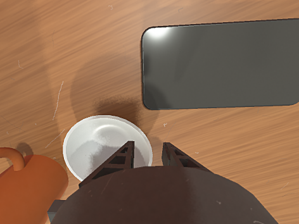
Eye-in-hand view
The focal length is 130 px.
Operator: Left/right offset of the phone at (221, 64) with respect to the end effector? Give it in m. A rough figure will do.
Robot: right: 0.07 m
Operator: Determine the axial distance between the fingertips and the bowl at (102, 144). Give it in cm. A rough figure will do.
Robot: 4 cm
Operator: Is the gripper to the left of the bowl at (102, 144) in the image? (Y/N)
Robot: N
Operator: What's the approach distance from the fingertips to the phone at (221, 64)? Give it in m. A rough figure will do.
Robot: 0.03 m
